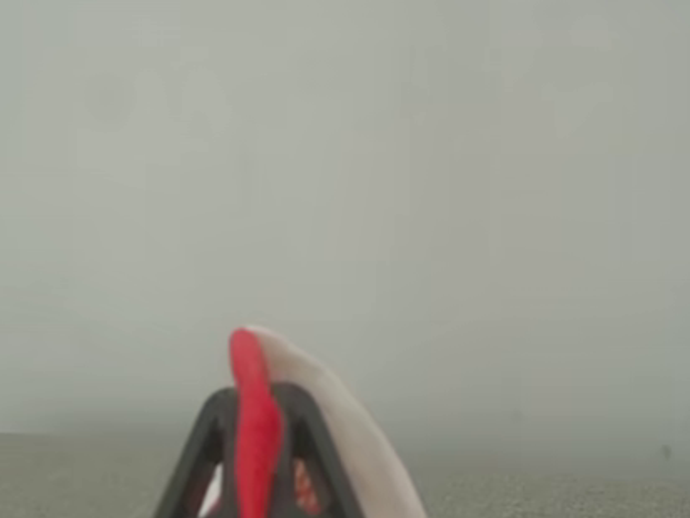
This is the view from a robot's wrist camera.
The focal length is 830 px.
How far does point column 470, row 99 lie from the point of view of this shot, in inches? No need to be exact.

about 16 in

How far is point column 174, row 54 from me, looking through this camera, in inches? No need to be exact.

about 17 in

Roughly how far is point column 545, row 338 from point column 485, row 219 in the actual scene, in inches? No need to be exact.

about 3 in

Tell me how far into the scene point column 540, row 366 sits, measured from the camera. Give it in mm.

about 453 mm

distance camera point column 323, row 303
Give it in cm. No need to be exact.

about 46 cm

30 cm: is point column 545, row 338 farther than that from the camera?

yep

